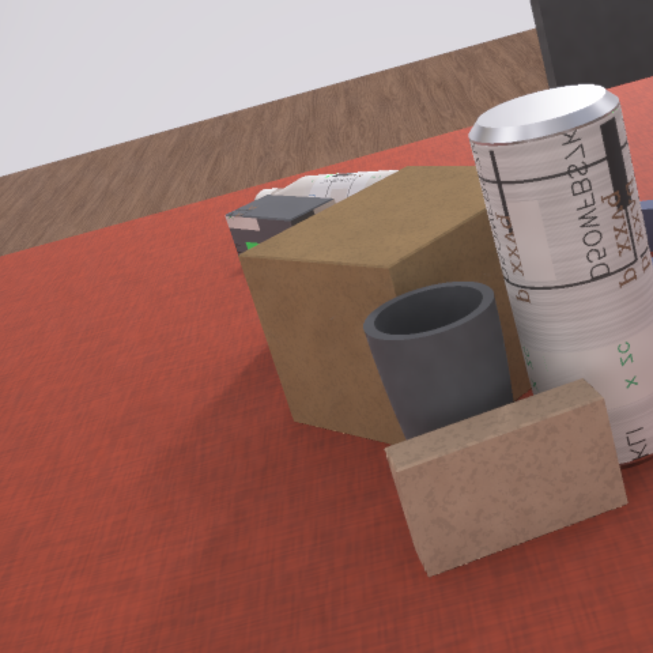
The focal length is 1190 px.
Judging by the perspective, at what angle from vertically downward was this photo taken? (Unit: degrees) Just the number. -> 70
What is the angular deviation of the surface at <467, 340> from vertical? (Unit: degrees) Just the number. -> 2
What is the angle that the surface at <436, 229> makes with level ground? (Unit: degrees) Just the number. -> 1
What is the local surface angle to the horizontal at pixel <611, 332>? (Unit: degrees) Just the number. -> 90
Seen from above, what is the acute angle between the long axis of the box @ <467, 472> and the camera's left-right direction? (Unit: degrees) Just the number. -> 10
